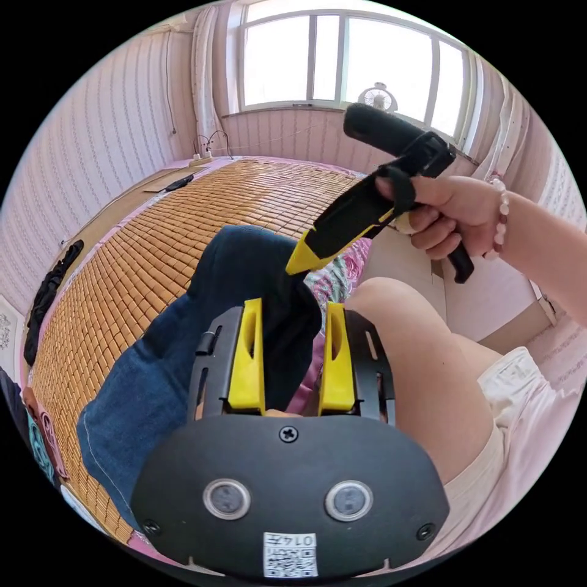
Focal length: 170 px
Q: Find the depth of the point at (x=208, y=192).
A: 65.0 cm.
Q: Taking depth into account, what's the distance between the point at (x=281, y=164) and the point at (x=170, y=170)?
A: 116.5 cm.
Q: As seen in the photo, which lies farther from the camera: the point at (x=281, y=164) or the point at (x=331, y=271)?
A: The point at (x=281, y=164).
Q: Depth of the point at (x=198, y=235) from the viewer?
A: 45.5 cm.
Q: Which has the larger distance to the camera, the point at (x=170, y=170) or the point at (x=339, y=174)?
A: The point at (x=170, y=170).
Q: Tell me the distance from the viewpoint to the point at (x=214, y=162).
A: 102.2 cm.
